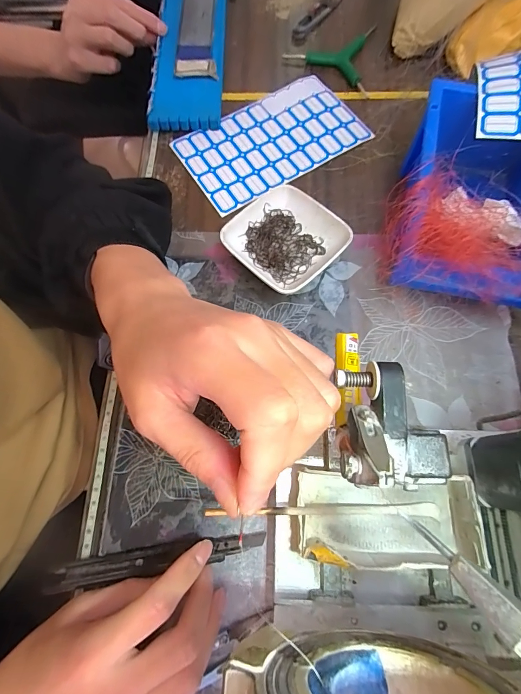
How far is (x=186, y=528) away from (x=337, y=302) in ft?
0.757

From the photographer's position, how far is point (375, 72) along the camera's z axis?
0.440 m

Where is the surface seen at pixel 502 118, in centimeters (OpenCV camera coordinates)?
(20.2, -19.1, 29.5)

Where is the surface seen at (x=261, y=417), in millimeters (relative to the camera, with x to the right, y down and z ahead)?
(0, 22, 111)

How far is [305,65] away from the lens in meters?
0.437

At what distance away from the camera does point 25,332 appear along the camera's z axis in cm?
31.5

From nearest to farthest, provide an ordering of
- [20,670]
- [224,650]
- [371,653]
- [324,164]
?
[371,653]
[20,670]
[224,650]
[324,164]

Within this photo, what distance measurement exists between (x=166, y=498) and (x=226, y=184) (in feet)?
1.035

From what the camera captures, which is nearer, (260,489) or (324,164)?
(260,489)

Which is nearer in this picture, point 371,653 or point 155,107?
point 371,653

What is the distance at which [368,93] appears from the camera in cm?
42.5

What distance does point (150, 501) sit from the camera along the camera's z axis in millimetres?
277

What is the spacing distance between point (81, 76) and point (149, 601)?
23.25 inches

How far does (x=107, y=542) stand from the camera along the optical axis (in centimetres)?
26.7

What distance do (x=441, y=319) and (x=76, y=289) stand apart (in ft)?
1.035

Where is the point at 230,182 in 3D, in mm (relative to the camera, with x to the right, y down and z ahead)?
(-32, -179, 384)

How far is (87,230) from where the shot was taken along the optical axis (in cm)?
25.3

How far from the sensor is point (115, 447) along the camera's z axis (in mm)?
290

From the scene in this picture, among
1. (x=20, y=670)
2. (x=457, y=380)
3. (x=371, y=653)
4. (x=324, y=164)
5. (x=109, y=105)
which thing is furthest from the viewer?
(x=109, y=105)

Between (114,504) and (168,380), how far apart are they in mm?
189

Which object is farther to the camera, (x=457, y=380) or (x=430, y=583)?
(x=457, y=380)

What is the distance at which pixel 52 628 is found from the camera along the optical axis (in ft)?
0.712

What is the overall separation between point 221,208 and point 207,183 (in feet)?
0.118
